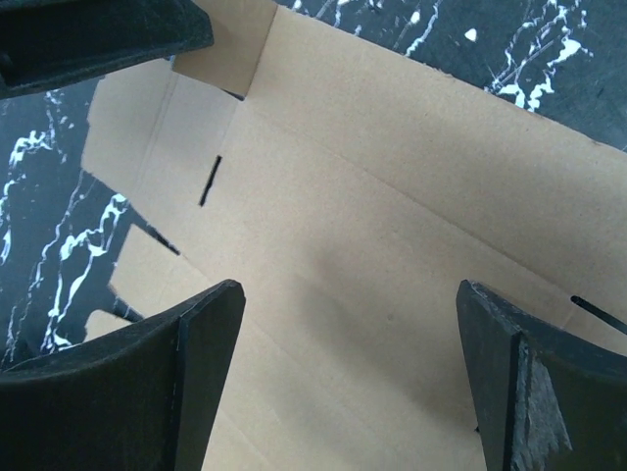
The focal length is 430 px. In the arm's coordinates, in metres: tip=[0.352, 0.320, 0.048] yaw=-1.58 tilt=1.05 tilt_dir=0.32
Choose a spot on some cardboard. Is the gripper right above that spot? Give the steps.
Cardboard: pixel (398, 186)
Spot straight below the gripper: (386, 288)
Error right in the image ~ 0.007 m
Error up in the image ~ 0.041 m
Image right, in the arm's axes = (cos(yaw), sin(yaw)) = (cos(-1.58), sin(-1.58)) = (-0.009, -1.000)
Image up, in the arm's axes = (-sin(yaw), cos(yaw)) = (1.000, -0.009)
Move = error right * image right + error up * image up = 0.007 * (-0.009, -1.000) + 0.041 * (1.000, -0.009) = (0.041, -0.007) m
New position = tip + move = (0.352, 0.320) + (0.041, -0.007) = (0.393, 0.313) m
Length of the move = sqrt(0.041**2 + (-0.007)**2) = 0.042 m
Lined up (within 0.02 m)? 0.042 >= 0.02, so no
